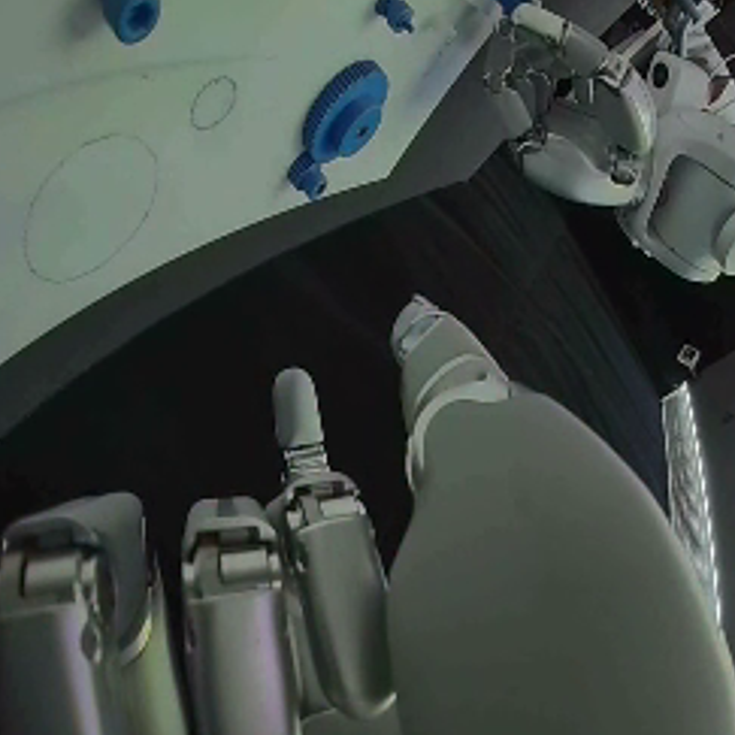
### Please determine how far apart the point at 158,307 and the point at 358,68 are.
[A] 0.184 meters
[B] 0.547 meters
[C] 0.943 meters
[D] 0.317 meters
[A]

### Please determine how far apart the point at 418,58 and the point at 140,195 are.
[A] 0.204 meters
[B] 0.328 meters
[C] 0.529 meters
[A]

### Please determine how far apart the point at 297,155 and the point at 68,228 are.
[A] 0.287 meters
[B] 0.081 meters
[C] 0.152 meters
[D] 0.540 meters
[C]

